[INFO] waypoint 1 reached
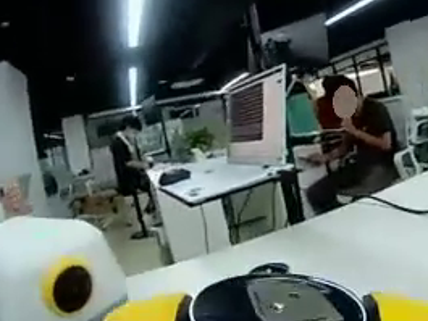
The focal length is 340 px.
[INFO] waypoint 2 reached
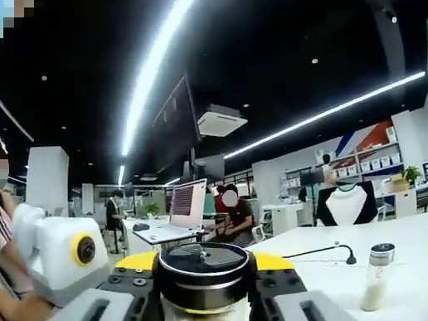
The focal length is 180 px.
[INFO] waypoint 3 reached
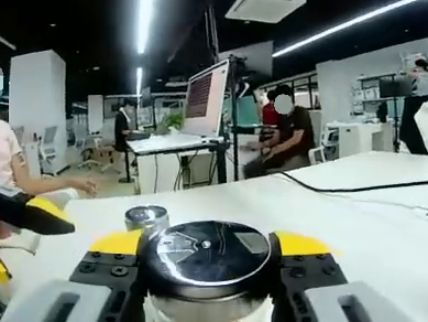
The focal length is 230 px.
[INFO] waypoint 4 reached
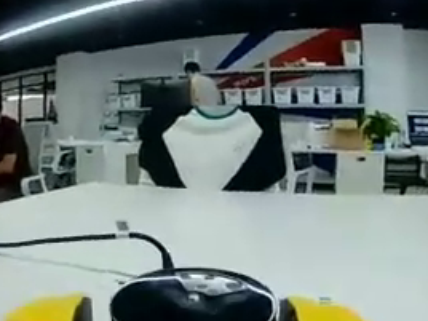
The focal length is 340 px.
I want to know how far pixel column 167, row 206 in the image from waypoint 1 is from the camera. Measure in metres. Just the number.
2.25
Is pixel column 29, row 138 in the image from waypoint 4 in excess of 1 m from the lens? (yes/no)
yes
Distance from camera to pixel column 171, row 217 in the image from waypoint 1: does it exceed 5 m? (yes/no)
no
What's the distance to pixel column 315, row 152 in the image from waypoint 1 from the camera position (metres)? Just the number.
2.41
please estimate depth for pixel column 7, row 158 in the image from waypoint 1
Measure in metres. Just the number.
4.17
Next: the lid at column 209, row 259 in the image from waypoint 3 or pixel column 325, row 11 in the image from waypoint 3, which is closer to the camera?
lid at column 209, row 259 in the image from waypoint 3
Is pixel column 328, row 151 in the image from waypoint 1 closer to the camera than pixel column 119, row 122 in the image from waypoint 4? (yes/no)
yes
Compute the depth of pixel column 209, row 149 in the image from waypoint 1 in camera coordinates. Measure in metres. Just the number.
3.39
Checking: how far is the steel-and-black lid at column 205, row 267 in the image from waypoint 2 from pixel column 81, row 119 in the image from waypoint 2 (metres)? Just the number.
3.89
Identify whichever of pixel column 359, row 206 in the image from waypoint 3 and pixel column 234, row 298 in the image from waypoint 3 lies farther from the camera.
pixel column 359, row 206 in the image from waypoint 3
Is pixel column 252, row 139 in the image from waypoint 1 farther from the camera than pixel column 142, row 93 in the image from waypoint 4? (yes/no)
no
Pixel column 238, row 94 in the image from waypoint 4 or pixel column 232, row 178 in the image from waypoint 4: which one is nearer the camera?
pixel column 232, row 178 in the image from waypoint 4
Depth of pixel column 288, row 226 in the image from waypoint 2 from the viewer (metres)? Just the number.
3.09
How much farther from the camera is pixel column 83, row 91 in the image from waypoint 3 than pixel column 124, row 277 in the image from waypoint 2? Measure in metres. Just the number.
4.94
